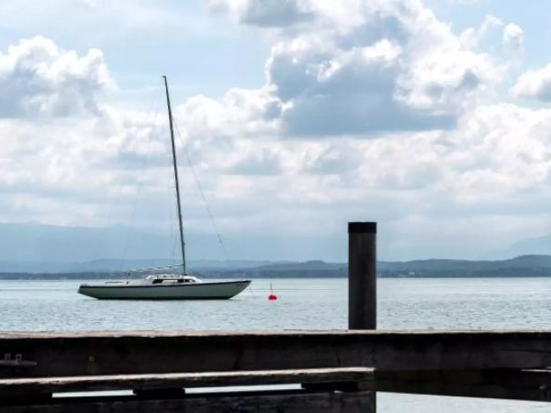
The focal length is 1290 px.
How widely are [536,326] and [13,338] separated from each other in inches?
2644

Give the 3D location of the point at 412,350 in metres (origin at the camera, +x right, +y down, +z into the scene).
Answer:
(1.16, 1.21, 10.85)

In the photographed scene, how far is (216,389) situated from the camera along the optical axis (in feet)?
74.4

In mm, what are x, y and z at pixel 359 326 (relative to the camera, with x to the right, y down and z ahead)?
(849, 1211, 13026)

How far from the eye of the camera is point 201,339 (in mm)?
10012

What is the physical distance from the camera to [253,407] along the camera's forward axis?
29.2ft

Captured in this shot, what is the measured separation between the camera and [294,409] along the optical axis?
9.01 m

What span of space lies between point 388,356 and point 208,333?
62.7 inches

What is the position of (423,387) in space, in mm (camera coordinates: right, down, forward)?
(1326, 1622, 11516)

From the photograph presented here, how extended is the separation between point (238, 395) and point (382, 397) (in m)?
22.2

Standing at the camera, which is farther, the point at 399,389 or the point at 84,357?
the point at 399,389

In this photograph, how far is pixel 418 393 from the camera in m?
11.6

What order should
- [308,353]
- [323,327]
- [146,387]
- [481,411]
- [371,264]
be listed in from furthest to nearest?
[323,327] → [481,411] → [371,264] → [308,353] → [146,387]

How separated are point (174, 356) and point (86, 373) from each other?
689 millimetres

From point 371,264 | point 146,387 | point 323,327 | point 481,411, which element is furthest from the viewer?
point 323,327

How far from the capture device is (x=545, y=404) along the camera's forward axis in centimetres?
2888

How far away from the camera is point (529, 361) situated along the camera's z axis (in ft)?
37.4

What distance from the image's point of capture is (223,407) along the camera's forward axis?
8.79m

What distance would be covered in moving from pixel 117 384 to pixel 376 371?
10.3 ft

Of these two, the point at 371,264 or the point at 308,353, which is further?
the point at 371,264

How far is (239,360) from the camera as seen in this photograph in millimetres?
10210

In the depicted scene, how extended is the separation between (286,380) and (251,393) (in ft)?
0.89

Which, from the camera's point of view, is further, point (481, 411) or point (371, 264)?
point (481, 411)
